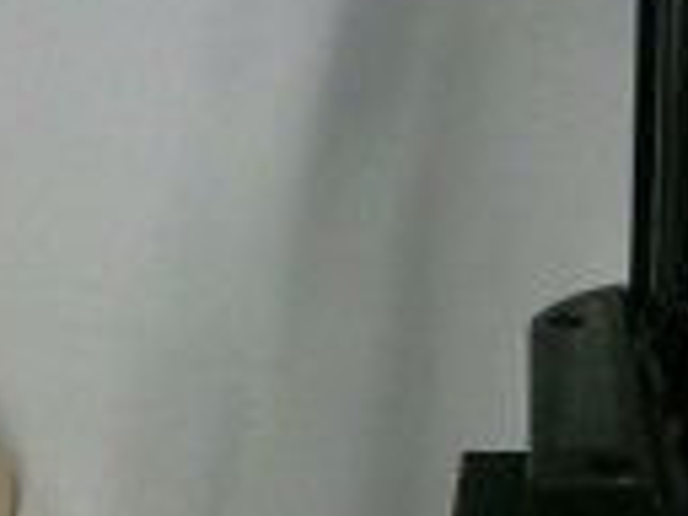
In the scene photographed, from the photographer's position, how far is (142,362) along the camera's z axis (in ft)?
0.910

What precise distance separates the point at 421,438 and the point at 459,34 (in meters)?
0.093

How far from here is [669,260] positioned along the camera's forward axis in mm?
107

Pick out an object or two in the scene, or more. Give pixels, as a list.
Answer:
- thin black stick (663, 2)

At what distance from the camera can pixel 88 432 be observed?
277 mm

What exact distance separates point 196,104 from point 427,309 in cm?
7.6

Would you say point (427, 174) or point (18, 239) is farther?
point (18, 239)

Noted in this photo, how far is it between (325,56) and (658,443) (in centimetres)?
20.7

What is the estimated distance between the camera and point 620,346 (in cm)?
9.9

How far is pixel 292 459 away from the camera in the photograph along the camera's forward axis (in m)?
0.262

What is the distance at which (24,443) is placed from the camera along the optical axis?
0.281 m

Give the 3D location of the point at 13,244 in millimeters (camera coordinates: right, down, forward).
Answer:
(-76, -2, 294)

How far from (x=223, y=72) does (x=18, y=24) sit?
0.181 feet

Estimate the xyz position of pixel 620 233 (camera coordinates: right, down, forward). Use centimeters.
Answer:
(6.1, -0.5, 25.2)

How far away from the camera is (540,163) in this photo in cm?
26.0

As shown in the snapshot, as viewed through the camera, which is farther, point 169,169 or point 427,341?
point 169,169

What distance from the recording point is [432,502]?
251 mm
